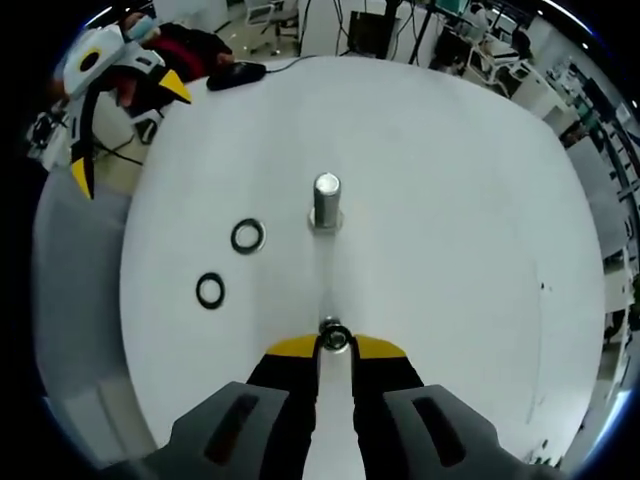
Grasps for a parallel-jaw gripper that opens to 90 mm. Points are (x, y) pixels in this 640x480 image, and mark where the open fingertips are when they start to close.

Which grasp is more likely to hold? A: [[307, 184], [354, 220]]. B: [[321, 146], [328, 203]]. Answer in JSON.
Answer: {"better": "A", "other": "finger_hits_object"}

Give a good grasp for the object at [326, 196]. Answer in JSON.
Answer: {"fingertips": [[308, 182], [343, 231]]}

